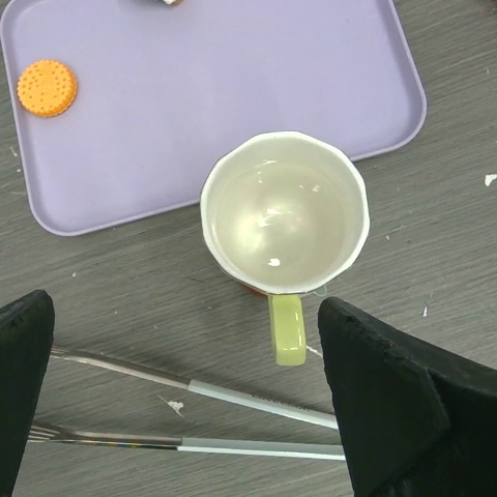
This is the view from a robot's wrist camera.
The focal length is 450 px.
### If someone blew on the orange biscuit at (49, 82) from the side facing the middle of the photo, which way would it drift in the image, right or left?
left

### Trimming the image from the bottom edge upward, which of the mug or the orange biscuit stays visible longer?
the orange biscuit

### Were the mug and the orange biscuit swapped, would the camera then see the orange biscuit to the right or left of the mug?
right

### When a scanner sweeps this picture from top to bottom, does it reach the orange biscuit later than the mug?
no

